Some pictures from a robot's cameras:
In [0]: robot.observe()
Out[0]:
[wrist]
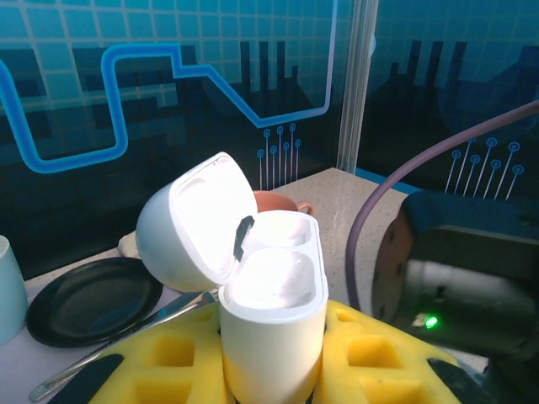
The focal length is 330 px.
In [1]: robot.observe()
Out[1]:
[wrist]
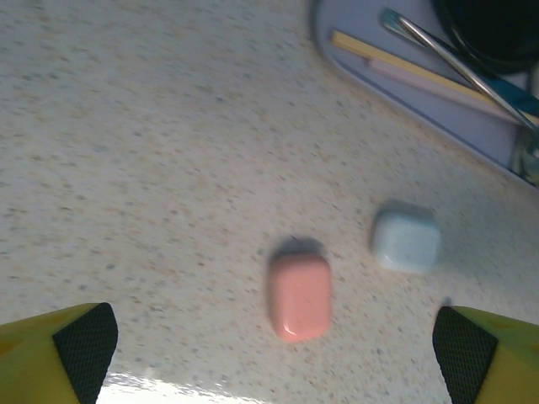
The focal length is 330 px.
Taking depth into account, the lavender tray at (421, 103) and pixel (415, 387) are 24.4 cm apart.
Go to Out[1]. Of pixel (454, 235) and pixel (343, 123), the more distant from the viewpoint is pixel (454, 235).
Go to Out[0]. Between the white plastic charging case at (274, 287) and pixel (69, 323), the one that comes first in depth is the white plastic charging case at (274, 287).
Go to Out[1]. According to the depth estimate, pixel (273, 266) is 22.4 cm from the camera.
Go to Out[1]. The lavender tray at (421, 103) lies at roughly 26.9 cm from the camera.
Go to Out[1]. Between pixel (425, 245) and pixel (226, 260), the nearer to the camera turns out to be pixel (226, 260).
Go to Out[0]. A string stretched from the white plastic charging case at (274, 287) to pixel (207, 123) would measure 53.9 cm.
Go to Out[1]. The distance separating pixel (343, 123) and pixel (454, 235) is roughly 14.8 cm.
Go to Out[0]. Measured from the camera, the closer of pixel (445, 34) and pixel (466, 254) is pixel (466, 254).
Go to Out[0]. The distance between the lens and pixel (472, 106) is 62.4 cm.
